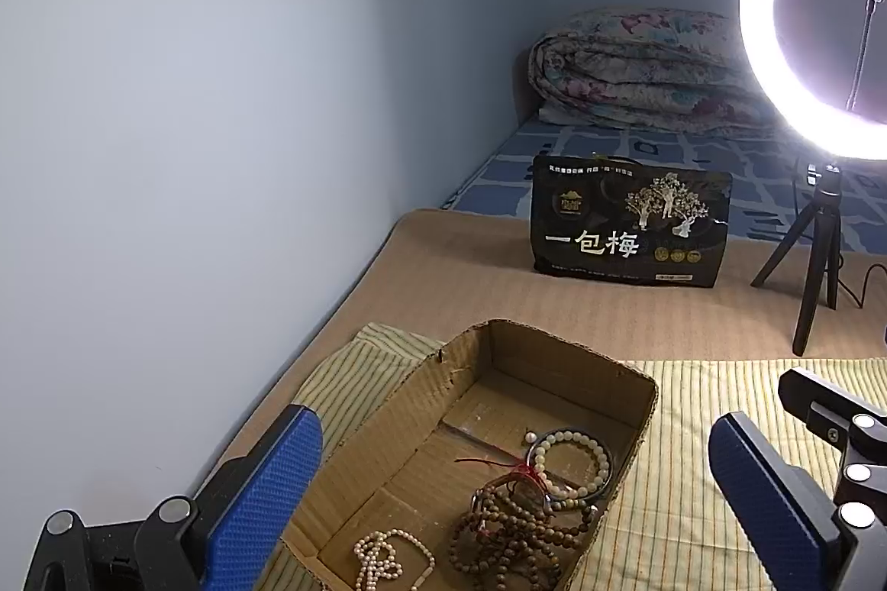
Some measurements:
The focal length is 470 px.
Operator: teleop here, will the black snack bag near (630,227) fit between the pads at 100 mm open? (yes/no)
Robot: No.
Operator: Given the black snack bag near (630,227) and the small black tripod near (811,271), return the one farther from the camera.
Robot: The black snack bag is more distant.
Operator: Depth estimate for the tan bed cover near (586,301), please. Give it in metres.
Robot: Estimated at 0.538 m.
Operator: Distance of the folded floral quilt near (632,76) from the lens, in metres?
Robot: Roughly 1.082 m.
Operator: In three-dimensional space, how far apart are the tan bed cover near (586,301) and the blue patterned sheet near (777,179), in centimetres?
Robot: Somewhere around 63.3 cm.
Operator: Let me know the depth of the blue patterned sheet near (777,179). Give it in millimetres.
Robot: It's roughly 872 mm from the lens.
